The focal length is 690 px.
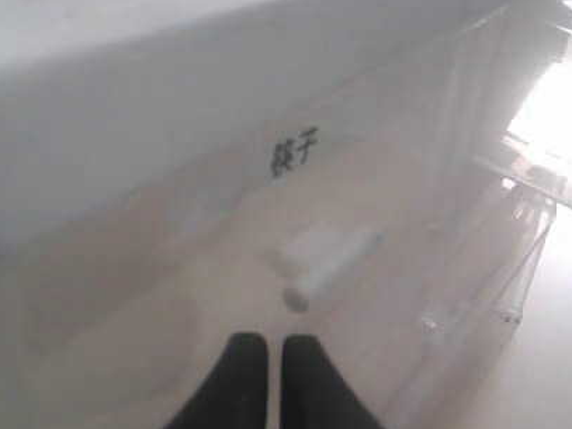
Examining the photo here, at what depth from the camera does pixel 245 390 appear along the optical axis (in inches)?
3.69

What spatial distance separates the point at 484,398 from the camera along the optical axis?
36.3 centimetres

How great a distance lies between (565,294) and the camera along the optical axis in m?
0.445

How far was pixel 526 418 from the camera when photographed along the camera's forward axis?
1.158ft

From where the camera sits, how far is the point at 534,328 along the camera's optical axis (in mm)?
414

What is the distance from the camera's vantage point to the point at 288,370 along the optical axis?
0.334 feet

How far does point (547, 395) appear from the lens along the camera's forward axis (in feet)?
1.206

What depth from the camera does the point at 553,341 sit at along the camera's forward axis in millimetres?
406

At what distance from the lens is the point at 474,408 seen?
357 mm

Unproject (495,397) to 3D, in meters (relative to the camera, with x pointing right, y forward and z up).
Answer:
(0.110, 0.364, -0.096)
